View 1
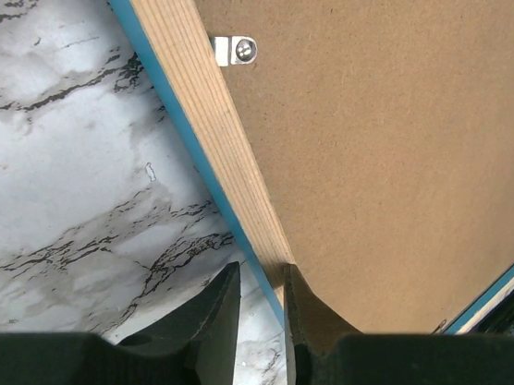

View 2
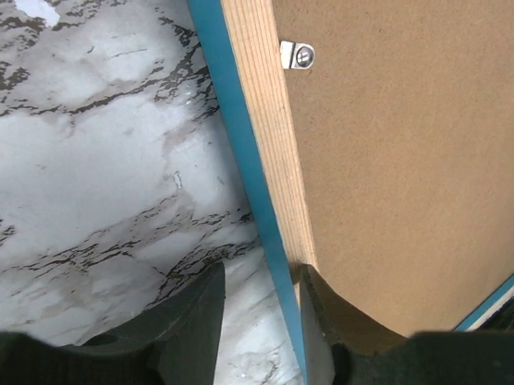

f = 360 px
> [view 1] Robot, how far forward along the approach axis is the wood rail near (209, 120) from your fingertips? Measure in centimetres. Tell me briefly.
The wood rail near (209, 120): 1.1 centimetres.
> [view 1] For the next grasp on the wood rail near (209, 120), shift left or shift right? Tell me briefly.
Left, no doubt.
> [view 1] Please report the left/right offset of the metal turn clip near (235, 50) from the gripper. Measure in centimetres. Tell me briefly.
That's 0.6 centimetres left.
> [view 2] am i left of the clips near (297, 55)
yes
